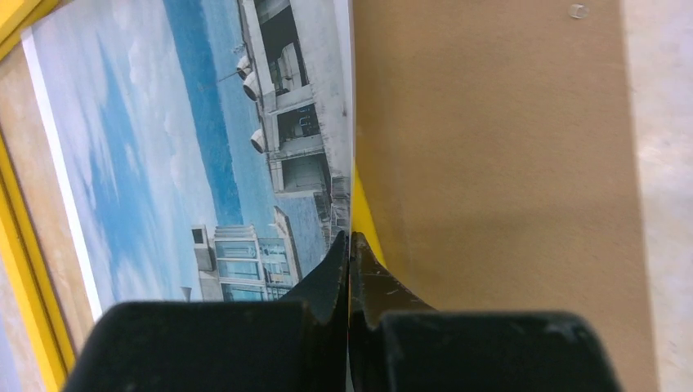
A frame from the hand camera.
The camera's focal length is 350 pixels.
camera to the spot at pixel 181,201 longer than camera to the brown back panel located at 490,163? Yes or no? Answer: Yes.
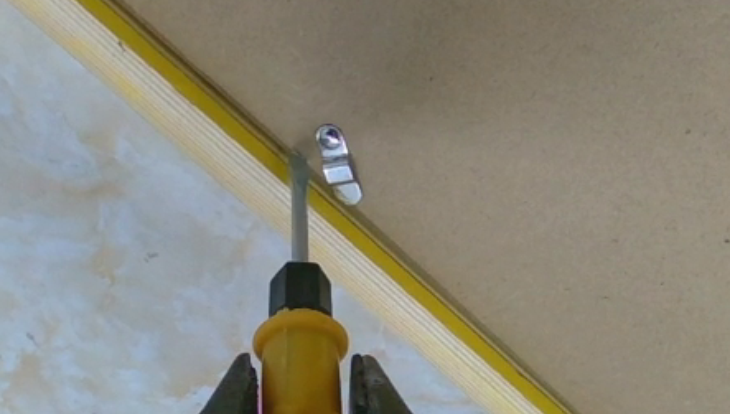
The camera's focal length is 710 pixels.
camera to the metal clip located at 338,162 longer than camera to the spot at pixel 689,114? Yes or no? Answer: Yes.
